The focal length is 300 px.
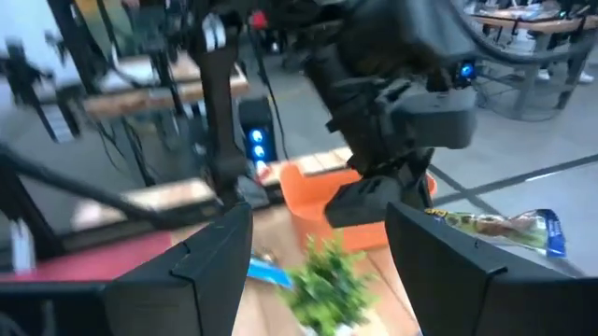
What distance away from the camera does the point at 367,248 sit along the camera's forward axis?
57.9 centimetres

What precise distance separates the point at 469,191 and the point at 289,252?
1.844 meters

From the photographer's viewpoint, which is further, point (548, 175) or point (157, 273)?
point (548, 175)

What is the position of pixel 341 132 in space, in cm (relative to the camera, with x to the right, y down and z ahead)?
(3.9, -2.9, 27.1)

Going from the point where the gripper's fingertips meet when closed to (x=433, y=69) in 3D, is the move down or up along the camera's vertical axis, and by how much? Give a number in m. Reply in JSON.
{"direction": "up", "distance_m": 0.081}

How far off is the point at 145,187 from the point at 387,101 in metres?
1.751

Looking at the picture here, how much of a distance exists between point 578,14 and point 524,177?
1731mm

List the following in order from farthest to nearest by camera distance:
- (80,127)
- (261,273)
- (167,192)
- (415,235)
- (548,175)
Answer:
(548,175)
(80,127)
(167,192)
(261,273)
(415,235)

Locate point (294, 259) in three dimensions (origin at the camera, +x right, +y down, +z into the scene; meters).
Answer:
(-0.005, 0.178, 0.570)

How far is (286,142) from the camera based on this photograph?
2.803 metres

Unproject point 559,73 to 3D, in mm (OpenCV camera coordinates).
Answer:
(2635, -921, 3021)

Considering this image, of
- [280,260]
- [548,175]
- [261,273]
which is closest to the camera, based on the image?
[261,273]

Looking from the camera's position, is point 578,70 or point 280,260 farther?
point 578,70

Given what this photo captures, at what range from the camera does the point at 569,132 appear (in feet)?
8.555

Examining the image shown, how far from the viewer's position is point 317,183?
0.672 metres

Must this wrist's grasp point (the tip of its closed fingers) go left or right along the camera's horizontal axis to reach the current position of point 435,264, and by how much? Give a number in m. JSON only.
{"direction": "right", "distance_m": 0.024}

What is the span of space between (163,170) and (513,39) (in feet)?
10.954

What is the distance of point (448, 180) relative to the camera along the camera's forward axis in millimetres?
2147

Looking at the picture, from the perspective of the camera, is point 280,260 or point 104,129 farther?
point 104,129

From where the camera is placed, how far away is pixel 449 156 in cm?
241.3

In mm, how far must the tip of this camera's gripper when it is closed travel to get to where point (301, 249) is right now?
500

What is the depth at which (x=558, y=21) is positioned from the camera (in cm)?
261.0

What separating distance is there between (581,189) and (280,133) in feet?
7.623

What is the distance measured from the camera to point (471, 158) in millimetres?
2379

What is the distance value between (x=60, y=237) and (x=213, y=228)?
2.411 ft

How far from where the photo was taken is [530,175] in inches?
83.81

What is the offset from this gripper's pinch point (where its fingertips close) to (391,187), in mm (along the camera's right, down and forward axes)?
(61, -1, 124)
